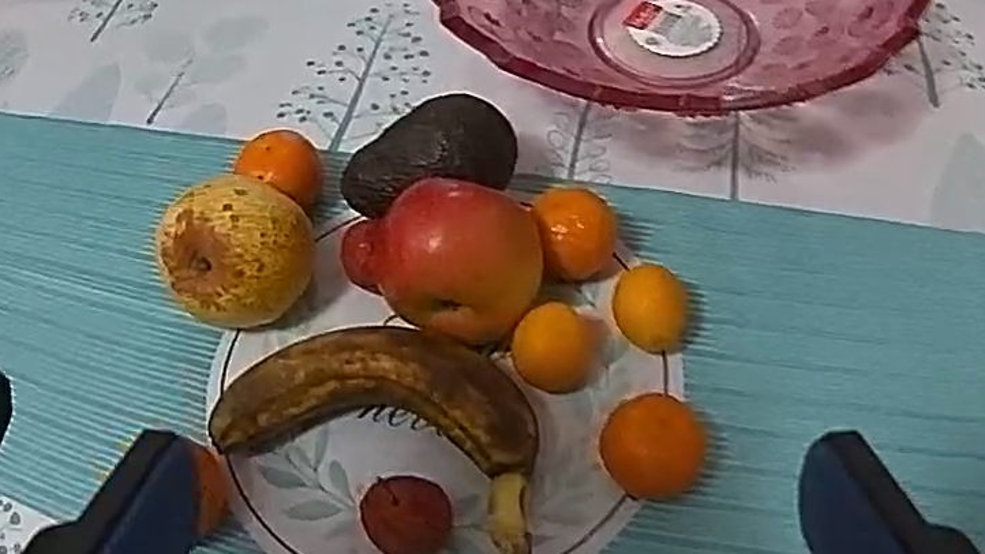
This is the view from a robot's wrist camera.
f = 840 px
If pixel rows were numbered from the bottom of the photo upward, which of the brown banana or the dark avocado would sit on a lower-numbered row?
the brown banana
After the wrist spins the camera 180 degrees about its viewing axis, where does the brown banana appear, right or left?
right
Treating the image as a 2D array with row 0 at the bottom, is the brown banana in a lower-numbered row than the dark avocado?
yes
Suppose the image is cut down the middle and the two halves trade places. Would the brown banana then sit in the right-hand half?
yes
